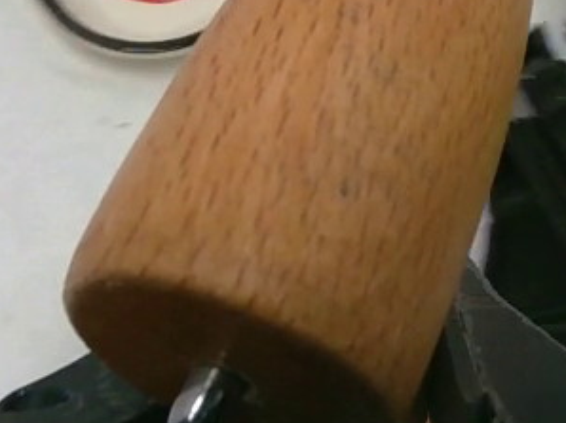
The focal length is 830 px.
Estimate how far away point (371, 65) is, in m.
0.076
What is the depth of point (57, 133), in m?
0.320
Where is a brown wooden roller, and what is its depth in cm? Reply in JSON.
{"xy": [276, 238], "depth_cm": 6.7}
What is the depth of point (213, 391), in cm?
7.8
